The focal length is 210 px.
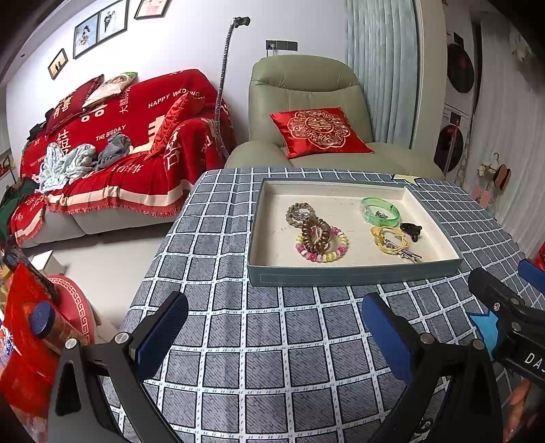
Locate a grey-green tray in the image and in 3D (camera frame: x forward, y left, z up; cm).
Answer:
(351, 274), at (21.2, -8.2, -4.4)

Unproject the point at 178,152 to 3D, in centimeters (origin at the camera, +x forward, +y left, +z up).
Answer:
(76.6, 40.0, 33.6)

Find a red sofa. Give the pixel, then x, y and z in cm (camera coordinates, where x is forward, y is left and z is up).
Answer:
(136,116), at (109.5, 99.6, 83.7)

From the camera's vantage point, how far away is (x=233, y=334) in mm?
186

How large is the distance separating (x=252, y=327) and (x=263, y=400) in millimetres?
75

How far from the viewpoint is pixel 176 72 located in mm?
1064

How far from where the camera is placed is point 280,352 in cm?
17.1

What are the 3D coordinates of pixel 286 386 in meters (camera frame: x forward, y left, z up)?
(0.145, -0.010, -0.130)

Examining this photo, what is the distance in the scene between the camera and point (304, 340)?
18.0 centimetres

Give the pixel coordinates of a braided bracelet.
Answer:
(298, 211)

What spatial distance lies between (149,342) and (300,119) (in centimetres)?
107.7

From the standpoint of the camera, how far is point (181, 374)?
0.149 meters

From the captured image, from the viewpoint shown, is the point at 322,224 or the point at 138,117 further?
the point at 138,117

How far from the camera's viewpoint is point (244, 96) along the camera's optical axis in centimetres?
138.5

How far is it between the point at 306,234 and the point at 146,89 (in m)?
1.607

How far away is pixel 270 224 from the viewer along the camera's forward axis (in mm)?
315

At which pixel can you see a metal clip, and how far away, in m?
[392, 240], 0.280 m

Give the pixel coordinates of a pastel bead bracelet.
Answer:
(336, 252)

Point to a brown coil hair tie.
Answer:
(315, 233)

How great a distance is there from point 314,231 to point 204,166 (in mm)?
727

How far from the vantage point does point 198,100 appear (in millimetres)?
919

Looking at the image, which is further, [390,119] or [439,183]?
[390,119]

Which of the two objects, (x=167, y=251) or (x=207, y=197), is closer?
(x=167, y=251)
